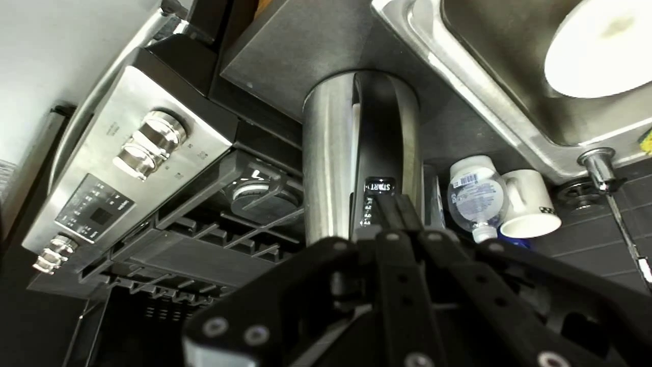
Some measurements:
The distance from the camera to the white mug at (x=530, y=204) is 22.3 inches.
Comparing how far the handle at (x=379, y=122) and point (x=466, y=219) are from the camera, the nearer is the handle at (x=379, y=122).
The button marked START at (x=380, y=185) lies at roughly 11.9 inches from the camera.
